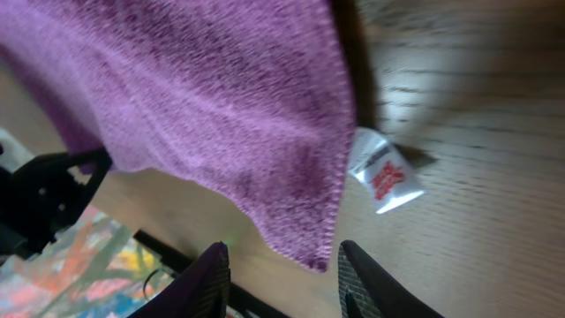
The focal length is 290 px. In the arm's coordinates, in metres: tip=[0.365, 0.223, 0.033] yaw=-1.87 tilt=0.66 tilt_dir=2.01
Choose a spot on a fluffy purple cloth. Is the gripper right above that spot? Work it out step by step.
Fluffy purple cloth: at (199, 84)
Spot straight below the gripper: (296, 233)
Error right in the image ≈ -0.053 m
Error up in the image ≈ 0.031 m
Image right, in the arm's axes = (cos(yaw), sin(yaw)) = (cos(-1.87), sin(-1.87)) = (-0.295, -0.956)
Image up, in the arm's axes = (-sin(yaw), cos(yaw)) = (0.956, -0.295)
Move = error right × image right + error up × image up = -0.053 × (-0.295, -0.956) + 0.031 × (0.956, -0.295) = (0.045, 0.042) m
Target = tip + move = (0.365, 0.223) + (0.045, 0.042) = (0.410, 0.265) m
Length of the move = √(0.045² + 0.042²) = 0.062 m
Lined up (within 0.02 m)? 0.062 ≥ 0.02, so no
